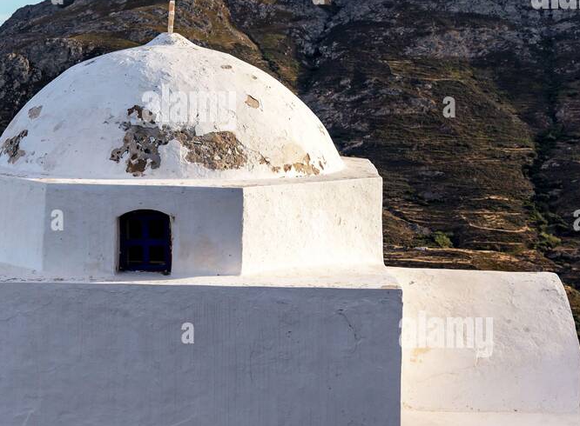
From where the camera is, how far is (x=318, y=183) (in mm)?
8082

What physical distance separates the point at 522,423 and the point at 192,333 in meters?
3.10

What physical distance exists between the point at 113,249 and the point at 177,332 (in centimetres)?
88

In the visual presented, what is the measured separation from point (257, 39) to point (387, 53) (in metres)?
6.68

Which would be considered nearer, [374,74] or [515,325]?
[515,325]

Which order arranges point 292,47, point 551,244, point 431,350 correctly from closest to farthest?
point 431,350
point 551,244
point 292,47

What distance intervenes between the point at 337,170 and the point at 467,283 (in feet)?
5.61

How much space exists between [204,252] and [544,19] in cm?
4698

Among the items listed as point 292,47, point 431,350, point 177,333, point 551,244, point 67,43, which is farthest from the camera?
point 292,47

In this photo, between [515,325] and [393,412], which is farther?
[515,325]

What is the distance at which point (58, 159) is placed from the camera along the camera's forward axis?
7861mm

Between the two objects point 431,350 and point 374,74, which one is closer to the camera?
point 431,350

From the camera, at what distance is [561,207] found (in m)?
32.2

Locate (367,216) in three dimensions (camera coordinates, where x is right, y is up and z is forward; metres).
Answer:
(0.73, -0.03, 8.61)

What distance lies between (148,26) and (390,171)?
14300mm

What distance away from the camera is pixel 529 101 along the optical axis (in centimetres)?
4184

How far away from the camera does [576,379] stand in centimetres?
863

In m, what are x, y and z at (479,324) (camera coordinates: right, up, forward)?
(1.79, -1.06, 8.82)

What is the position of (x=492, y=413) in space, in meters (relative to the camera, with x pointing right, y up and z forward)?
(1.80, -1.80, 8.39)

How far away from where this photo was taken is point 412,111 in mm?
38375

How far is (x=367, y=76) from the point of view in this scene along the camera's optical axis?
41012mm

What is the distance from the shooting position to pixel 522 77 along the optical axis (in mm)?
44204

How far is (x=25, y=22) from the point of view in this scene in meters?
54.5
